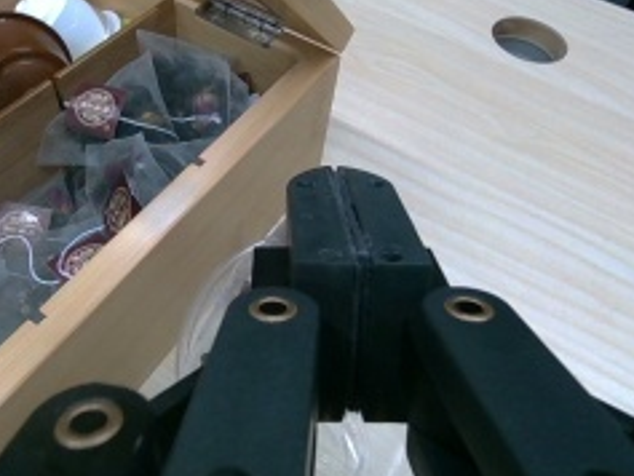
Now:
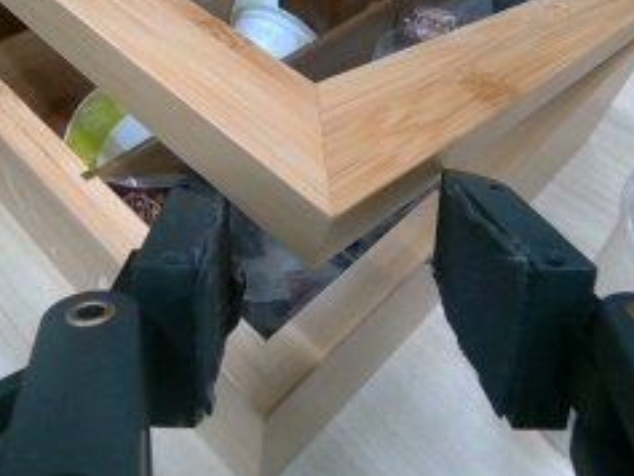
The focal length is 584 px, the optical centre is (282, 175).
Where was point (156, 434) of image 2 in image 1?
out of view
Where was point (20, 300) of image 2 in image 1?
out of view
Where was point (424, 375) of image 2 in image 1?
hidden
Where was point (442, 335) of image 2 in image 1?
hidden
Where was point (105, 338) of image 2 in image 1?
on the gripper
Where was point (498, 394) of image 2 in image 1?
on the gripper
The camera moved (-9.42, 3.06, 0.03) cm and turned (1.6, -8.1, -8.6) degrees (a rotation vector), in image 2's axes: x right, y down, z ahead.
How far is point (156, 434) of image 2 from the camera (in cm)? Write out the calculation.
In image 1: out of view, so can't triangulate
Depth by eye ≈ 18.6 cm
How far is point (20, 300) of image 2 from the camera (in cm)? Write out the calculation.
In image 1: out of view, so can't triangulate
Depth by eye ≈ 21.4 cm
